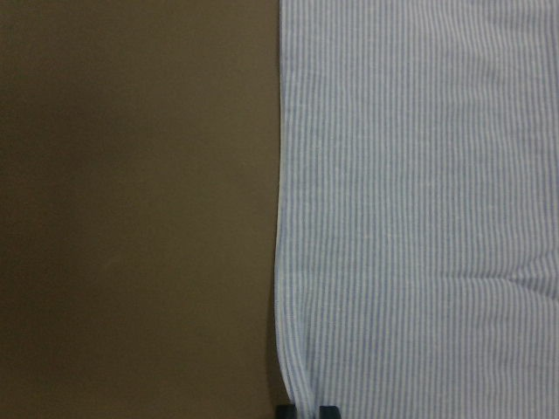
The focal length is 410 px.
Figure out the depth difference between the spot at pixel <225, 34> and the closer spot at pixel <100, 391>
My estimate is 0.026 metres.

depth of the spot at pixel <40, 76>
That's 0.170 metres.

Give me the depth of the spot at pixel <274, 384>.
Estimated at 0.160 metres.

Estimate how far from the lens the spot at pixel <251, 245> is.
Looks like 0.167 metres.

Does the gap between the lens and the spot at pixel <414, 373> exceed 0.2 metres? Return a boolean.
false

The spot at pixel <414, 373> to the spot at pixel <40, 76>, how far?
Approximately 0.197 metres.

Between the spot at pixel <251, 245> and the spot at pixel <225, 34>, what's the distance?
Straight line: 0.094 metres.

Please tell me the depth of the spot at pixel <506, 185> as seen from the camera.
The camera is 0.180 metres from the spot at pixel <506, 185>.

